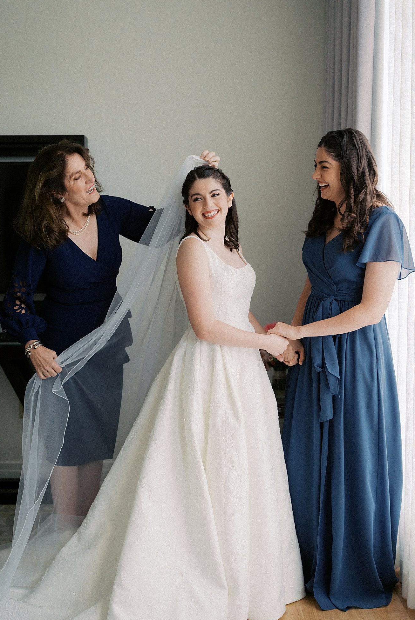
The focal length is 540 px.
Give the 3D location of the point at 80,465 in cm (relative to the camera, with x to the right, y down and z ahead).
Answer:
(-47, 58, 198)

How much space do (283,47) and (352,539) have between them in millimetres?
2596

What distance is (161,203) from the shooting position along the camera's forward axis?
2062mm

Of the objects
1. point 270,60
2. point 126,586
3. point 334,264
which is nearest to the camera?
point 126,586

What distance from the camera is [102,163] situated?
10.4 feet

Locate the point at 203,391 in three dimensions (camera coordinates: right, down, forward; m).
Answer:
(-0.01, 0.29, 1.86)

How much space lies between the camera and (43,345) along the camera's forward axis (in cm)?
211

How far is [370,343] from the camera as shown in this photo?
1987 millimetres

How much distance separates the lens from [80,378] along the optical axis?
1.92 meters

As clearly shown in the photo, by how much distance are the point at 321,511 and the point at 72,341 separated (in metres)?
1.16

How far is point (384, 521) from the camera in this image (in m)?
1.98

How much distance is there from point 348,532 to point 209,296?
103 cm

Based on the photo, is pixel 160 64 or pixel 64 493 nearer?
pixel 64 493

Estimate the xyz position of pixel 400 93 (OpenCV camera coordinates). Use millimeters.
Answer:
(754, -845, 2103)

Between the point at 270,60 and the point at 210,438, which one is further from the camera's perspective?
the point at 270,60

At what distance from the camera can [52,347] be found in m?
2.15

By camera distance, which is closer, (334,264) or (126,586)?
(126,586)

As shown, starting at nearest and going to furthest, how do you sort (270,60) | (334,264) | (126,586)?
(126,586)
(334,264)
(270,60)

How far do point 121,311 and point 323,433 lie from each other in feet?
2.90

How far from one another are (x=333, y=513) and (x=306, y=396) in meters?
0.44

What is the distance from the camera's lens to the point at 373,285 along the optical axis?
1855 millimetres

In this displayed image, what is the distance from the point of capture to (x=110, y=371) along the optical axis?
197 cm

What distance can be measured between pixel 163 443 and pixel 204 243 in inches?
27.9
